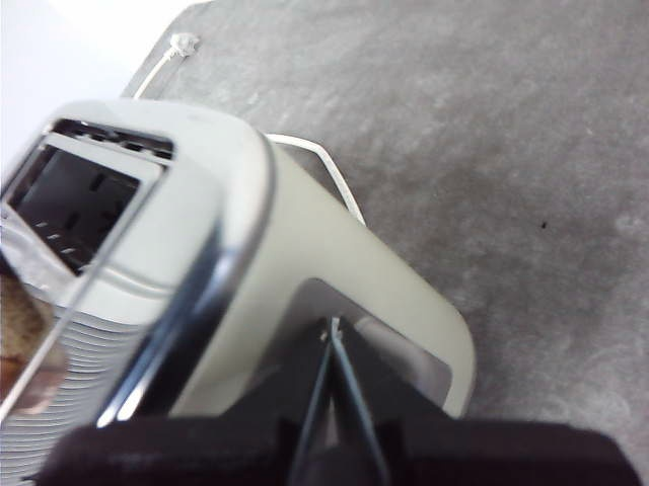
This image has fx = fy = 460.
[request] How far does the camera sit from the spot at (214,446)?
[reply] ~5.4 cm.
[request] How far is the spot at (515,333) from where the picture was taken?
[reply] ~23.9 cm.
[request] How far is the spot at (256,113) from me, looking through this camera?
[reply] ~51.9 cm.
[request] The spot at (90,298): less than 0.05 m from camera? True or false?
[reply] False.
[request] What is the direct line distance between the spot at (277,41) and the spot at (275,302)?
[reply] ~53.2 cm.
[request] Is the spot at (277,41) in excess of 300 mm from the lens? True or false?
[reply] True.
